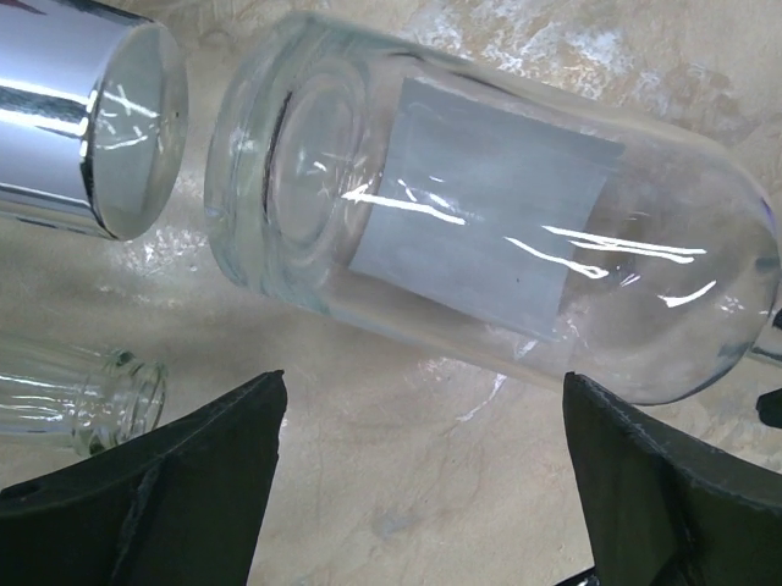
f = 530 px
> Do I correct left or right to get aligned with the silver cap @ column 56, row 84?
Left.
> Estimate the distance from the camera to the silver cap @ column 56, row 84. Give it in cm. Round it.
Roughly 6 cm.
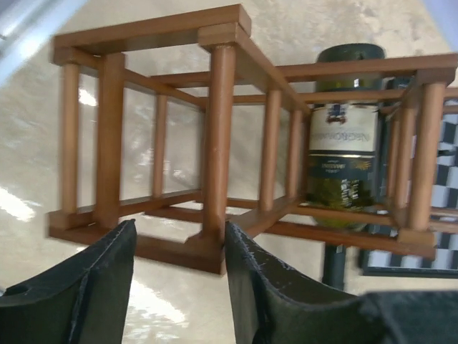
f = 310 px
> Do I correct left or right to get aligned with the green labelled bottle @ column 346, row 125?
Right.
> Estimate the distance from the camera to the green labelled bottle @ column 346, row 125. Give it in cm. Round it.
Roughly 33 cm.
